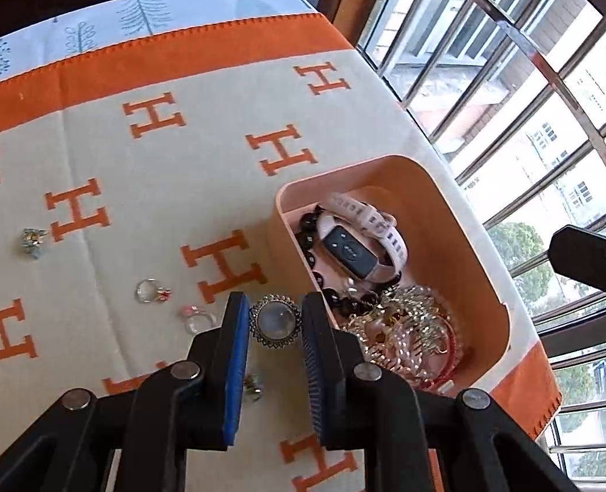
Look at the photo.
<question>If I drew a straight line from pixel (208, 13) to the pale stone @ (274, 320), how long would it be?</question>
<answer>38.0 cm</answer>
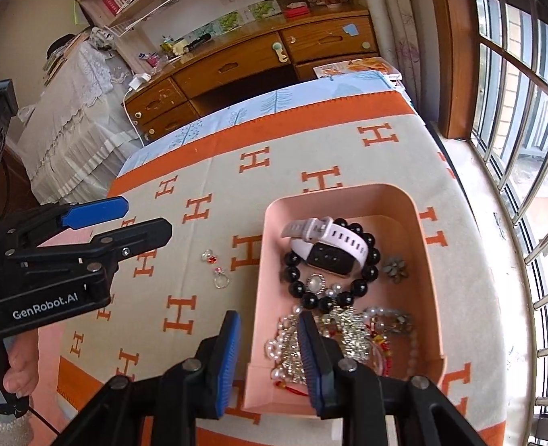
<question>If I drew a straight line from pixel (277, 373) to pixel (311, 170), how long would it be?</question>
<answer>22.6 cm</answer>
